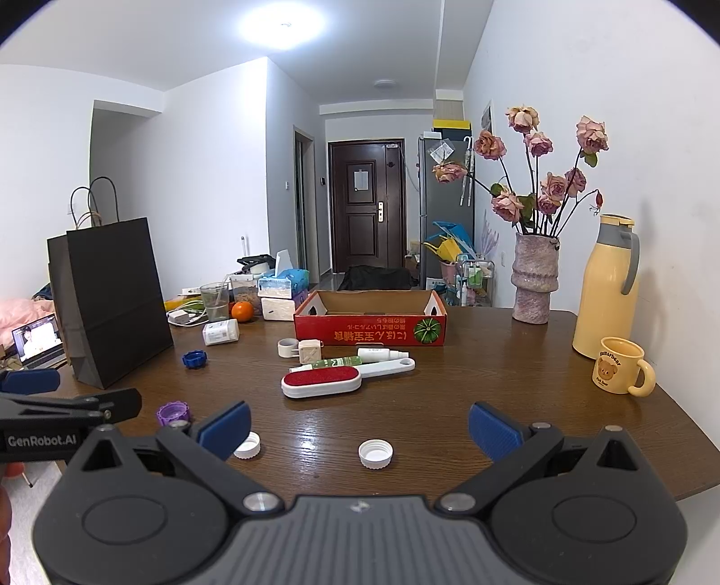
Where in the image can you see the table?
[495,396]

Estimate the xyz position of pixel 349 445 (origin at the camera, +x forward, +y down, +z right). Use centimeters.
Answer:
(42.1, 15.7, -1.7)

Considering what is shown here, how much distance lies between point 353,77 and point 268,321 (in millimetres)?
3737

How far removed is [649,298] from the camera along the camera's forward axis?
57.1cm

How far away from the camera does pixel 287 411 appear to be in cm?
49.7

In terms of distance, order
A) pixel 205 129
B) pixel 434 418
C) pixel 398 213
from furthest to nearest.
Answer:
pixel 398 213
pixel 205 129
pixel 434 418

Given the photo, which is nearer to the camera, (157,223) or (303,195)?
(157,223)

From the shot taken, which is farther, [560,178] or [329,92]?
[329,92]

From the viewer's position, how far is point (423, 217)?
3291 millimetres

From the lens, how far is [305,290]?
0.969 meters

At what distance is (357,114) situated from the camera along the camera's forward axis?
4337 mm

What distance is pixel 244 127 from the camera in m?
2.711

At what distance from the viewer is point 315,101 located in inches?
157.51

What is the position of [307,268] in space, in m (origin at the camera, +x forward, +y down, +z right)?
(4.402, -0.756, -0.727)

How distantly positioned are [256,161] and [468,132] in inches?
84.54

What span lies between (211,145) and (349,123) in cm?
248.2

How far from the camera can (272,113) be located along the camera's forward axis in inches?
110.51

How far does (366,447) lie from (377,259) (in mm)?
4957
